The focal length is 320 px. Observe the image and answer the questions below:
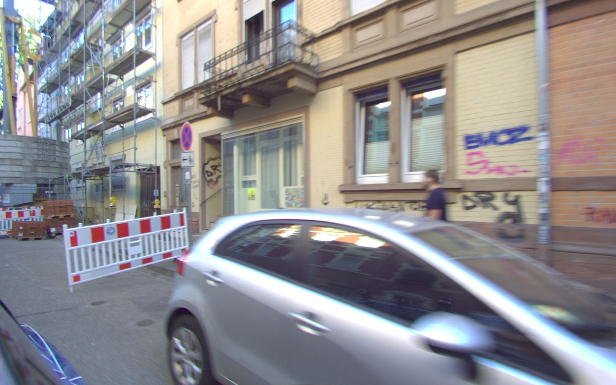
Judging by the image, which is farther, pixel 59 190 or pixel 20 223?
pixel 59 190

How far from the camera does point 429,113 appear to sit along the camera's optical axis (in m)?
5.96

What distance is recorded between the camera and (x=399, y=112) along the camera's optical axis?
5.91 metres

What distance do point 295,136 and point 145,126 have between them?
7.79 metres

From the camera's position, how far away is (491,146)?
4.95 m

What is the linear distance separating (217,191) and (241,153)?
5.29 feet

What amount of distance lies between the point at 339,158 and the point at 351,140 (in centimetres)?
47

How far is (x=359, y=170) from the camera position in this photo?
6659 millimetres

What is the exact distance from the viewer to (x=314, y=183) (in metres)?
7.18

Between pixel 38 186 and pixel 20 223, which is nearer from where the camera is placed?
pixel 20 223

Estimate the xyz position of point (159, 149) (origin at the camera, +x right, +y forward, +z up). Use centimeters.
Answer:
(-545, 1212, 156)

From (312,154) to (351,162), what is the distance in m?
1.06

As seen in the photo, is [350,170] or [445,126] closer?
[445,126]

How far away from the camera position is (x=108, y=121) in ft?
43.4

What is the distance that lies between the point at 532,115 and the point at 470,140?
85 centimetres

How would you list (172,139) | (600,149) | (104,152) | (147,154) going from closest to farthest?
(600,149)
(172,139)
(147,154)
(104,152)

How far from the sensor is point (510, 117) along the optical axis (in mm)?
4737

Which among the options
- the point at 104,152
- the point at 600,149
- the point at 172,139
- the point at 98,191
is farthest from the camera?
the point at 98,191

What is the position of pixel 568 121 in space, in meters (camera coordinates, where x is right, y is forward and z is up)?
(3.59, 4.33, 0.91)

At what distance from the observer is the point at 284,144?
8.82 metres

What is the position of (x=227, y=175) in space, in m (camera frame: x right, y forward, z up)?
(-2.39, 10.08, 0.48)

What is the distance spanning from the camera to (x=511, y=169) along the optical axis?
15.6ft

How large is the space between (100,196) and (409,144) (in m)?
16.8
